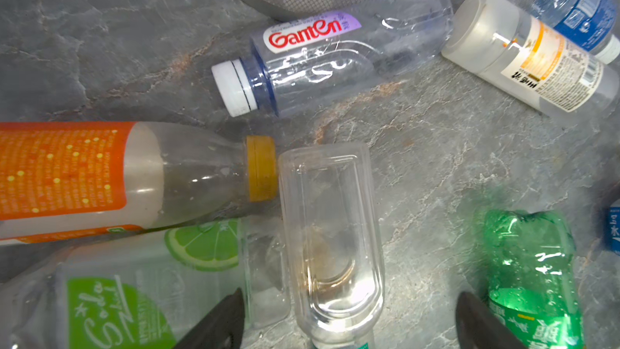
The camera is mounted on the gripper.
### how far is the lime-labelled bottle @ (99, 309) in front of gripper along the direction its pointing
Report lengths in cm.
~1.7 cm

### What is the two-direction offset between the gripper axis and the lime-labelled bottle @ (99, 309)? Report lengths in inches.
Left 4.3 in and down 0.8 in

